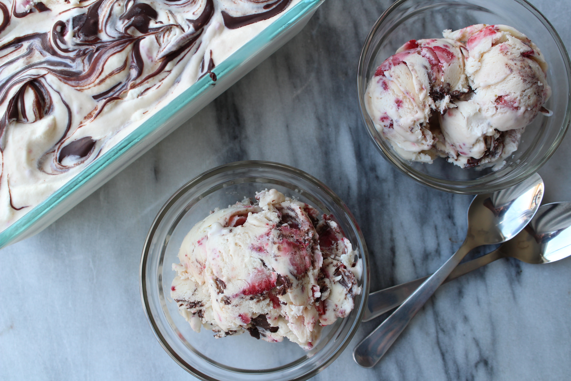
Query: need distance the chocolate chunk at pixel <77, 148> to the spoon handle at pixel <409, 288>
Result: The 3D distance between the chocolate chunk at pixel <77, 148> and the spoon handle at pixel <409, 288> comes to 19.1 centimetres.
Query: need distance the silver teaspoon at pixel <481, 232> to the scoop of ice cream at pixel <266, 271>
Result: The 3D distance between the silver teaspoon at pixel <481, 232> and the scoop of ice cream at pixel <266, 271> comes to 13.1 centimetres.
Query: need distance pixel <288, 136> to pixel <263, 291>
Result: The 3D distance between pixel <288, 136> and pixel <263, 291> comes to 9.5 centimetres.
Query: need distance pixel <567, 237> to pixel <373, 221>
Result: The 3D distance between pixel <567, 237> and pixel <373, 221> comes to 10.9 centimetres.
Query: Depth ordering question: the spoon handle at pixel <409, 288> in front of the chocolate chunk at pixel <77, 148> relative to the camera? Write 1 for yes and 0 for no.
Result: 0
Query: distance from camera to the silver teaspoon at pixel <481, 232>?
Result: The camera sees the silver teaspoon at pixel <481, 232> at a depth of 24.2 centimetres.
